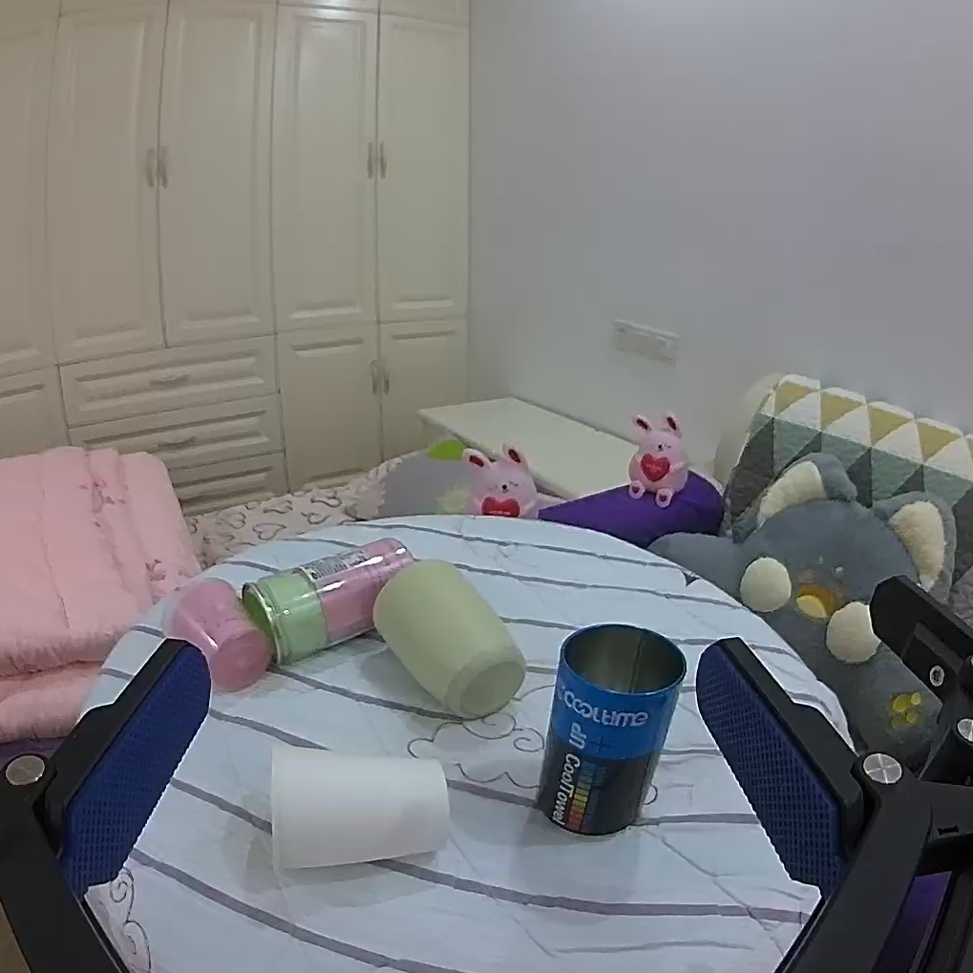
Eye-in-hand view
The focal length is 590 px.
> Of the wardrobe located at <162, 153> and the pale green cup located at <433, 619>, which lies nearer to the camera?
The pale green cup
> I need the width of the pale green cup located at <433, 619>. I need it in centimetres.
7.0 centimetres
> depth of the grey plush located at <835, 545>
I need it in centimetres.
77.2 centimetres
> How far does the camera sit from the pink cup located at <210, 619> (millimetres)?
388 millimetres
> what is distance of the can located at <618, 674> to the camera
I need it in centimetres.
30.3 centimetres
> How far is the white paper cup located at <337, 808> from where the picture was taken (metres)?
0.242 metres
